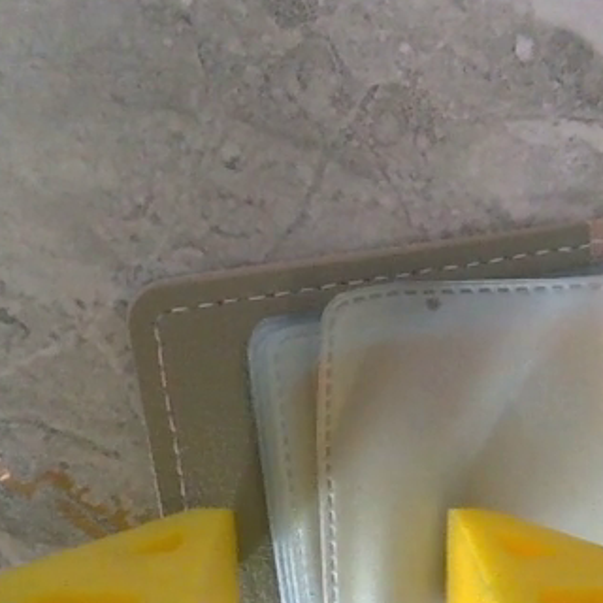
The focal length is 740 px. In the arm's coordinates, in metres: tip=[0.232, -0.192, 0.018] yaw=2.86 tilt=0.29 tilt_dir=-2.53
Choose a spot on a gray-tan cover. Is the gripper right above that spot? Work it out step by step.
Gray-tan cover: pixel (196, 383)
Spot straight below the gripper: (333, 535)
Error right in the image: about -0.017 m
Error up in the image: about 0.021 m
Image right, in the arm's axes = (cos(yaw), sin(yaw)) = (cos(2.86), sin(2.86)) = (-0.961, 0.278)
Image up, in the arm's axes = (-sin(yaw), cos(yaw)) = (-0.278, -0.961)
Move = error right * image right + error up * image up = -0.017 * (-0.961, 0.278) + 0.021 * (-0.278, -0.961) = (0.010, -0.025) m
Target = tip + move = (0.232, -0.192) + (0.010, -0.025) = (0.242, -0.217) m
Distance to move = sqrt(0.010^2 + (-0.025)^2) = 0.027 m
Lined up (within 0.02 m)? 0.027 >= 0.02, so no
